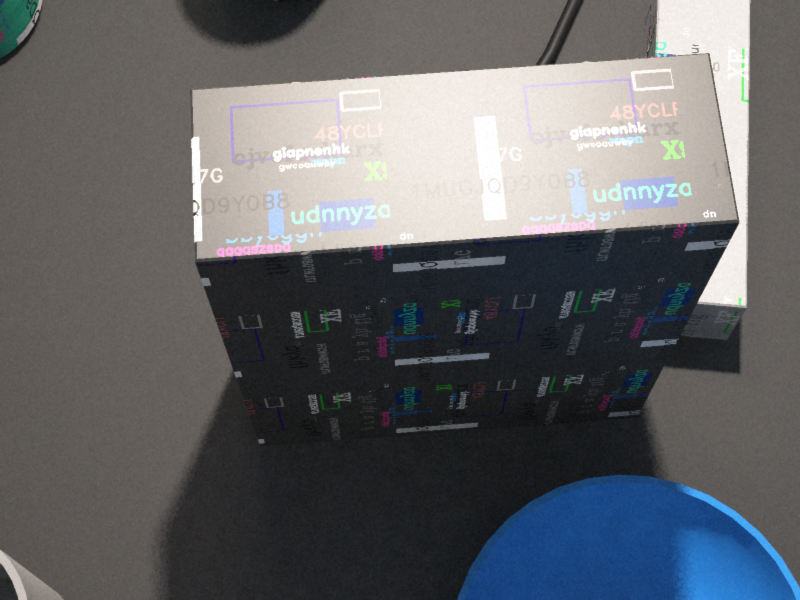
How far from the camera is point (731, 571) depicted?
1.958 ft

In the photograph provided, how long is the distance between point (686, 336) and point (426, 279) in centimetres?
22.6

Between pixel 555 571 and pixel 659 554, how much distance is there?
45 millimetres

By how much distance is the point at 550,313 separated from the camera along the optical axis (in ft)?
1.665

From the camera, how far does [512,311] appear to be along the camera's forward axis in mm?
503

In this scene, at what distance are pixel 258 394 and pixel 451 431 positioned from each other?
0.355ft

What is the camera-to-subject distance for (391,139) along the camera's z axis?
1.491ft

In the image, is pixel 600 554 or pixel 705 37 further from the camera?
pixel 705 37

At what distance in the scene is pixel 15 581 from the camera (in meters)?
0.522

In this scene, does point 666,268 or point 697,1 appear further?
point 697,1

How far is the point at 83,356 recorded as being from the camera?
65.5cm

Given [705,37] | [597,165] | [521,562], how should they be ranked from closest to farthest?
[597,165], [521,562], [705,37]

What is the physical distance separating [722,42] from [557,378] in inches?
7.55

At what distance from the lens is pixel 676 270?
1.569 ft

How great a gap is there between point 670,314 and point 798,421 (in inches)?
6.13

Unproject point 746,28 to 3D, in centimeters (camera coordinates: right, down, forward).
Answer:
(16.0, -12.5, 66.6)

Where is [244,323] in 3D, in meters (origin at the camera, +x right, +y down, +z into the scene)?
(-0.053, 0.008, 0.493)

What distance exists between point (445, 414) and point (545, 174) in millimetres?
188

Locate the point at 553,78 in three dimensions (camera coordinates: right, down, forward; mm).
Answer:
(49, -71, 462)

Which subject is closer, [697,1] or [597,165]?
[597,165]

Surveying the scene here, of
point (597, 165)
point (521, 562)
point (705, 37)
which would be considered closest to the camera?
point (597, 165)

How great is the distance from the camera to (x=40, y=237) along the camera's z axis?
2.218ft

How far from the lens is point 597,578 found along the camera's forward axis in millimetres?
613
